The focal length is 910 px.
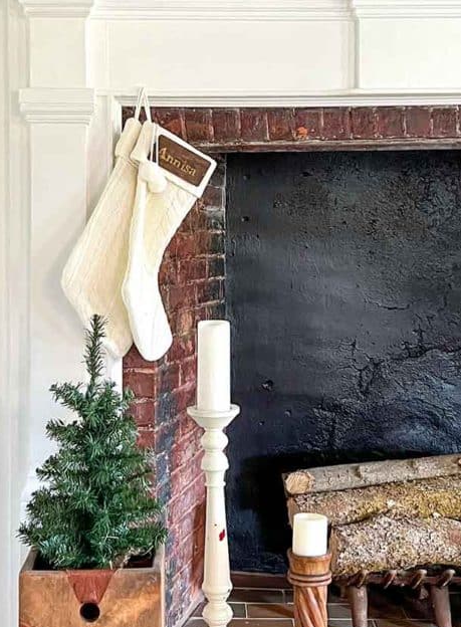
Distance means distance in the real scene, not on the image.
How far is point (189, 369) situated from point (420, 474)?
76 cm

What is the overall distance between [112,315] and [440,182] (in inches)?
44.5

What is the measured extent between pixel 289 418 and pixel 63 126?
1172mm

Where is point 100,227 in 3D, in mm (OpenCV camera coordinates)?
(-328, -219, 2317)

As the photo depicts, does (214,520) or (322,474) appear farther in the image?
(322,474)

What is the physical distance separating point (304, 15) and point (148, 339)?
0.92 metres

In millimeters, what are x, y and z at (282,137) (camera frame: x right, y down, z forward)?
(138, -467, 2383)

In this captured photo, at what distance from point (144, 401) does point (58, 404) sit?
0.22m

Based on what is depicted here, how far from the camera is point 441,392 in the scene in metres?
2.87

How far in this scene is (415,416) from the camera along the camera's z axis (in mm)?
2880

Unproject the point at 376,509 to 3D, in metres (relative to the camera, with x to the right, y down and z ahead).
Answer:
(0.42, 0.56, 2.63)

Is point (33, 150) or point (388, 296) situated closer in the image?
point (33, 150)

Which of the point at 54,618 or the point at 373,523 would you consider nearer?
the point at 54,618

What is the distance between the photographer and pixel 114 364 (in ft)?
7.96

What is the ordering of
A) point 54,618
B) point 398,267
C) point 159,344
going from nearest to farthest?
point 54,618, point 159,344, point 398,267

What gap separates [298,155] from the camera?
283 cm

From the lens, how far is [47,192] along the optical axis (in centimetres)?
236

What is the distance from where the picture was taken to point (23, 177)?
240cm

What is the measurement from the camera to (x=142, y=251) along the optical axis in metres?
2.29

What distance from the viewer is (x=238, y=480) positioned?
2.94 m

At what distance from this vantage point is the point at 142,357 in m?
2.42

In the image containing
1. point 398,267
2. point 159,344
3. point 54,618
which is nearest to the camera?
point 54,618

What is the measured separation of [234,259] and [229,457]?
629mm
